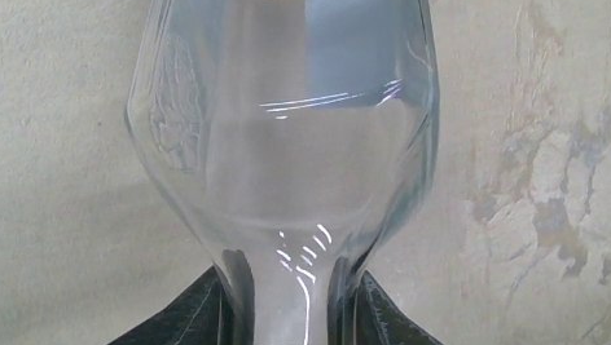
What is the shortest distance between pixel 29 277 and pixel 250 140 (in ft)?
0.474

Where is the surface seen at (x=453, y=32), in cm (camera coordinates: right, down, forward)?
(7.6, -7.2, 28.6)

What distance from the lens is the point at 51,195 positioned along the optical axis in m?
0.218

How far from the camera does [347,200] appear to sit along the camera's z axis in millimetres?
113

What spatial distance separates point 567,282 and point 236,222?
255 mm

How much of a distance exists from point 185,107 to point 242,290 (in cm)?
4.0

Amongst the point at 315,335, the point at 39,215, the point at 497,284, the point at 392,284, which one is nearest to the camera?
the point at 315,335

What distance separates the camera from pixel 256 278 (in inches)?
4.46

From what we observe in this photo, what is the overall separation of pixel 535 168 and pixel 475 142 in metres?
0.042

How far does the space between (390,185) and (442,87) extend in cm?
18.0

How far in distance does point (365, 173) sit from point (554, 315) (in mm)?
241

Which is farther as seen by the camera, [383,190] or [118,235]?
[118,235]

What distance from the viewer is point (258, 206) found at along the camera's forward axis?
11.4 cm

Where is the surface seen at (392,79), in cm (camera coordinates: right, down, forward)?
(1.8, -1.9, 11.6)

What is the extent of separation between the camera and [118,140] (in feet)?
0.747

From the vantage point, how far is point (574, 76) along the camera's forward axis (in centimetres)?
31.3

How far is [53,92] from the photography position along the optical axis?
220 mm

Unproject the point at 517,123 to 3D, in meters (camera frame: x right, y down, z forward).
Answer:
(0.114, -0.026, 0.298)

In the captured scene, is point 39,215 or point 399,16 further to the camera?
point 39,215

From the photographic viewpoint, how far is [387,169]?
11.5 cm

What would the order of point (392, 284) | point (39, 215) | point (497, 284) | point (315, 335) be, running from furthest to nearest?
point (497, 284) → point (392, 284) → point (39, 215) → point (315, 335)

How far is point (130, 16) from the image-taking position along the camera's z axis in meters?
0.231

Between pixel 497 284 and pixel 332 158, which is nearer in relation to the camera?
pixel 332 158
